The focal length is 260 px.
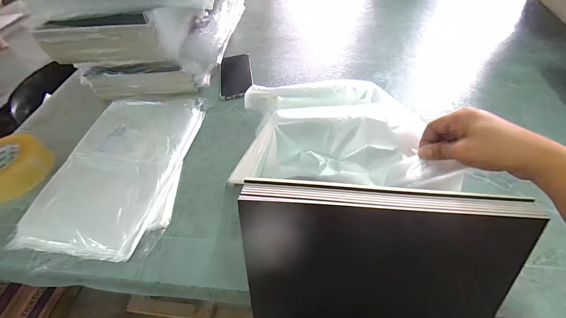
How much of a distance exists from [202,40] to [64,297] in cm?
128.4

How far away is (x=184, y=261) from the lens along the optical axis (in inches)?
15.33

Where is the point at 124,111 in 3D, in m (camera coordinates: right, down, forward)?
(-0.360, -0.107, 0.603)

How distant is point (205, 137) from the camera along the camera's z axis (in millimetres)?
545

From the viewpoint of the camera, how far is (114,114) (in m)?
0.605

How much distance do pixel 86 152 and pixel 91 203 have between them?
13.8 centimetres

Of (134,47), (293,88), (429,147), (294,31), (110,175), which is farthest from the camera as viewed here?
(294,31)

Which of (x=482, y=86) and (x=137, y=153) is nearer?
(x=137, y=153)

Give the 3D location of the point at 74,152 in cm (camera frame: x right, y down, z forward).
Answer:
(-42.6, -1.3, 54.2)

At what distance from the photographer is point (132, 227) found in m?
0.415

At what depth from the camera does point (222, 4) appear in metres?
0.691

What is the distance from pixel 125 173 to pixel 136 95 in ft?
1.022

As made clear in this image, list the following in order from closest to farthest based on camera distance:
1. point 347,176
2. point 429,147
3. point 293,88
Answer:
point 429,147
point 347,176
point 293,88

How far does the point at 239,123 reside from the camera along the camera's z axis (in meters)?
0.569

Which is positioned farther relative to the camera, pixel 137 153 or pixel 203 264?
pixel 137 153

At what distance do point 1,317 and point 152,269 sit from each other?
41.00 inches

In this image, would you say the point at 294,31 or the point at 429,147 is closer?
the point at 429,147

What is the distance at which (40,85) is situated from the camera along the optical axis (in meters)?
1.030

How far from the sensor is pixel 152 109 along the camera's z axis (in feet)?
1.934

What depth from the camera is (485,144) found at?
257 millimetres

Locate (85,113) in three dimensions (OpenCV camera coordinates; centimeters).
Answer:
(-51.6, -11.8, 69.1)

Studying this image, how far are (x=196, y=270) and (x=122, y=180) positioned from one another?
0.709ft

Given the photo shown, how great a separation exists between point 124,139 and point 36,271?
10.14 inches
